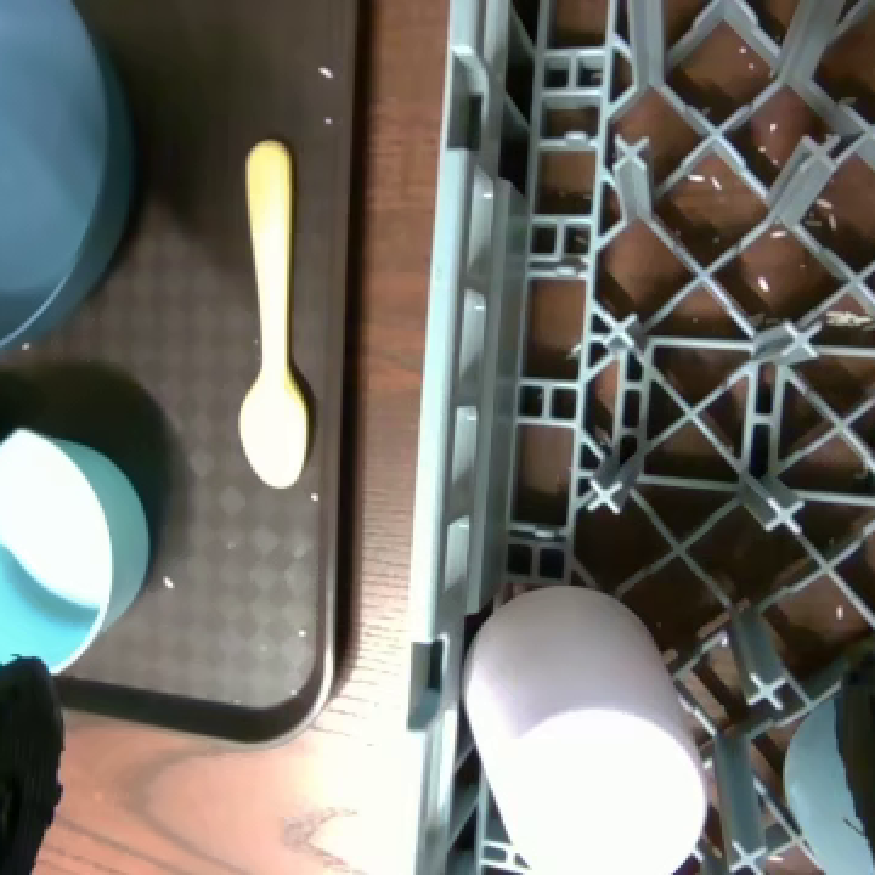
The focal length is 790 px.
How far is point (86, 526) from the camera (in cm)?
40.5
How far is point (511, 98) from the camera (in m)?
0.322
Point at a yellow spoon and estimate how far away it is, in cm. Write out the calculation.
Location: (275, 421)
Endpoints: (273, 142), (273, 484)
Span in pixels = 484 - 142 = 342 px
Actual span ≈ 15.9 cm
Depth = focal length · actual span / span in pixels = 790 · 15.9 / 342 = 36.7 cm
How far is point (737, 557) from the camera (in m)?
0.320
